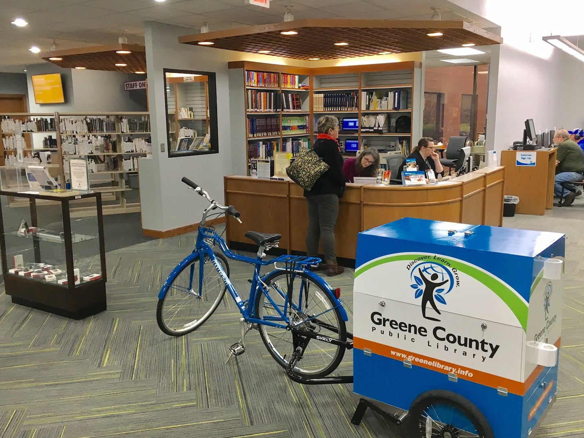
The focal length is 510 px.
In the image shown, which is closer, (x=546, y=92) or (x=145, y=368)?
(x=145, y=368)

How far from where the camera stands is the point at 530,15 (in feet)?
32.2

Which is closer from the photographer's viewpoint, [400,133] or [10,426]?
[10,426]

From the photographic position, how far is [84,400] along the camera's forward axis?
3137 millimetres

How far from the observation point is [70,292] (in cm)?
428

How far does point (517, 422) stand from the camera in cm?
220

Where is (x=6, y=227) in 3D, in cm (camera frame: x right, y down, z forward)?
(-266, 8, 474)

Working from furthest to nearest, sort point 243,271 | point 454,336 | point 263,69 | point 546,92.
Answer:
point 546,92 > point 263,69 > point 243,271 > point 454,336

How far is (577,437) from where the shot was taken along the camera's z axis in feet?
8.87

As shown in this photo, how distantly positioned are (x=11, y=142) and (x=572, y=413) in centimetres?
1136

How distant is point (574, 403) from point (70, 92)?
12512 mm

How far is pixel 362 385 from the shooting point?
8.87ft

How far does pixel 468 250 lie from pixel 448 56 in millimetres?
11033

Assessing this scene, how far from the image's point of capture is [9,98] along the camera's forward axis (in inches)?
617

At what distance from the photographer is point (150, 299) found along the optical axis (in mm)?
4846

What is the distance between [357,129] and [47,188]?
6.11 metres

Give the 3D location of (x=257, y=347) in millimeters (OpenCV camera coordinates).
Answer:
(-258, 958, 3819)

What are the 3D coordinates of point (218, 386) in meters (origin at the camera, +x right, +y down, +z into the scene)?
(-0.47, 1.07, 3.28)

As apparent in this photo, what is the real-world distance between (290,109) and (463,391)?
764 centimetres

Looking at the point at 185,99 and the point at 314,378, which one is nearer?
the point at 314,378

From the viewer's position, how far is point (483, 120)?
15.1 meters

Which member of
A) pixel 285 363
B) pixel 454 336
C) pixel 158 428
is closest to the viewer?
pixel 454 336

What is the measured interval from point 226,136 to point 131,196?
3.29m
